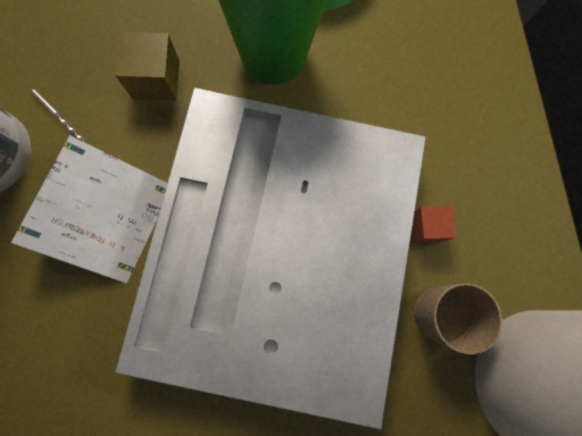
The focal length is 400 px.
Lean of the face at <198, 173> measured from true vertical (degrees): 89°
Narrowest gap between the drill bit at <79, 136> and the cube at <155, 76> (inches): 1.9 inches
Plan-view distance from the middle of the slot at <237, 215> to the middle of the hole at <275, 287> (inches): 2.1 inches
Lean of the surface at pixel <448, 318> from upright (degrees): 90°
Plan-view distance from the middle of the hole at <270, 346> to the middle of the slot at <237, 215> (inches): 3.5 inches
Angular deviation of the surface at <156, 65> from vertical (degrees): 90°
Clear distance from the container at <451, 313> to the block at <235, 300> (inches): 0.7 inches
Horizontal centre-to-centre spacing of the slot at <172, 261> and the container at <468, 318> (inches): 7.6 inches
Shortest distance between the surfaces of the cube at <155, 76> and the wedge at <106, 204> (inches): 2.0 inches
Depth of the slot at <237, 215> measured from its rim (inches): 0.4 inches
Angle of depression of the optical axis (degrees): 79°
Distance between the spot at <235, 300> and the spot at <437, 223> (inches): 5.9 inches
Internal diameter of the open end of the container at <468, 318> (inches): 1.6 inches
